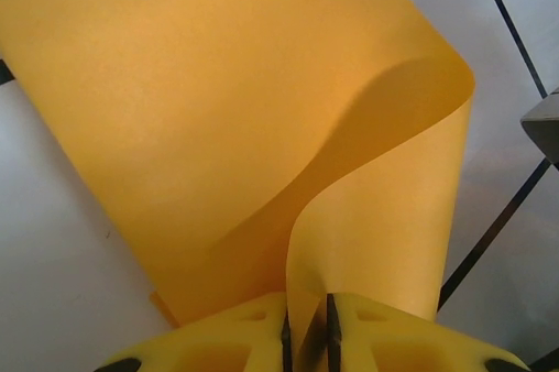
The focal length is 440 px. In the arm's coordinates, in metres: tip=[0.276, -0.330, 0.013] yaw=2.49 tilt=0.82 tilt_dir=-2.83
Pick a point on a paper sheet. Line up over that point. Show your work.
Paper sheet: pixel (218, 46)
Where the gripper would land: (312, 311)
Gap right in the image ≈ -0.023 m
Gap up in the image ≈ 0.055 m
Image right, in the arm's axes = (cos(yaw), sin(yaw)) = (cos(2.49), sin(2.49)) = (-0.795, 0.606)
Image up, in the arm's axes = (-sin(yaw), cos(yaw)) = (-0.606, -0.795)
Move = gap right * image right + gap up * image up = -0.023 * (-0.795, 0.606) + 0.055 * (-0.606, -0.795) = (-0.015, -0.058) m
Target = tip + move = (0.276, -0.330) + (-0.015, -0.058) = (0.261, -0.388) m
Length of the move = sqrt((-0.015)^2 + (-0.058)^2) = 0.060 m
Lined up before the move (within 0.02 m)? 0.060 >= 0.02, so no
